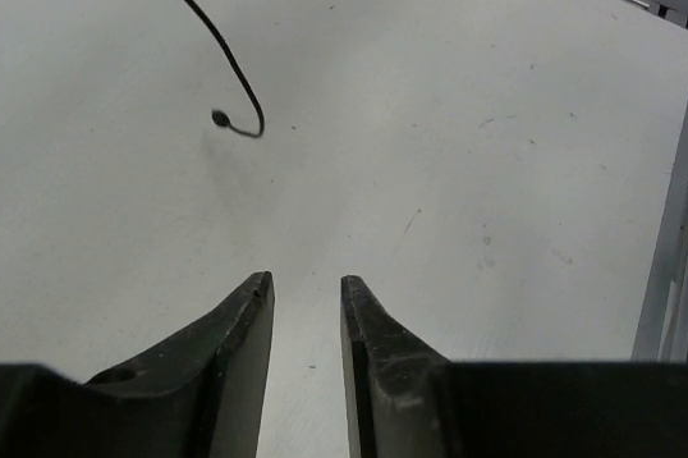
### How far is the small plug at (220, 118) in front of your fingers, counting only the direction they point?
Options: 36.5 cm | 131.1 cm | 19.2 cm | 69.2 cm
19.2 cm

### do i go right to grab the small plug at (220, 118)?
Options: Yes | No
No

